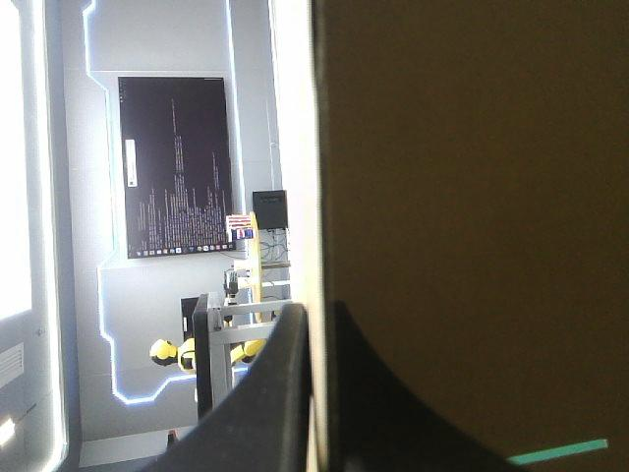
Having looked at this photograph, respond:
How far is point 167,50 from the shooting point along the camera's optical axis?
5546 millimetres

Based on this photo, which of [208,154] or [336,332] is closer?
[336,332]

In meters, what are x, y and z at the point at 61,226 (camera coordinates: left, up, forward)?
(2.613, -0.154, 5.140)

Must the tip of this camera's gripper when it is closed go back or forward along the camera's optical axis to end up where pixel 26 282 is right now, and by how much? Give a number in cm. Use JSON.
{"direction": "forward", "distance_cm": 438.5}

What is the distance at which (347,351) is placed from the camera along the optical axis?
91 millimetres

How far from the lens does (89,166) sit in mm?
5377

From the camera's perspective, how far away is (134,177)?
546.9 centimetres

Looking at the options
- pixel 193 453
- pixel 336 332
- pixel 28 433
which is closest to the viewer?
pixel 193 453

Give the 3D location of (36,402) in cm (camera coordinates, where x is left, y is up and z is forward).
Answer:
(260.6, -181.8, 467.6)

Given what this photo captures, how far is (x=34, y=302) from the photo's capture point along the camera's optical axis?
4673 mm

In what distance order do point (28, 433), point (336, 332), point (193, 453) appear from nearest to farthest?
point (193, 453)
point (336, 332)
point (28, 433)

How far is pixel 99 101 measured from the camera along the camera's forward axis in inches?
212.34

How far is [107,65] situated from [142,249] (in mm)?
2076

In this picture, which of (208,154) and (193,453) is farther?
(208,154)

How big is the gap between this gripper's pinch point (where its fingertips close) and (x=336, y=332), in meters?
0.024

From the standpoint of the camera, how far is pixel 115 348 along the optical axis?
5434mm

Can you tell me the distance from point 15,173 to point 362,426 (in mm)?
5088

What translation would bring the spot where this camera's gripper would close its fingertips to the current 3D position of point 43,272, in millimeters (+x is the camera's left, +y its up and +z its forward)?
(2613, -565, 4684)

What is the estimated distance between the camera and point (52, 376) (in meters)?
4.924

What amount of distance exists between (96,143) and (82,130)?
0.663ft

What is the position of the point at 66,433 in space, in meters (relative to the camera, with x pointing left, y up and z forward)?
(2.512, -2.277, 5.051)

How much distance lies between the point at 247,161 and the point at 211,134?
51.4cm

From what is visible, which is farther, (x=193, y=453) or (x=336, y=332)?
(x=336, y=332)

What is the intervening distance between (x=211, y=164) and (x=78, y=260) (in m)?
1.786

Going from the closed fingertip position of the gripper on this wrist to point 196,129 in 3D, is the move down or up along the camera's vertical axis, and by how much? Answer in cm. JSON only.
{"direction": "up", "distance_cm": 98.5}

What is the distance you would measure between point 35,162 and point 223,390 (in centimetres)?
370.6

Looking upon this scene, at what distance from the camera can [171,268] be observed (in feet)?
18.254
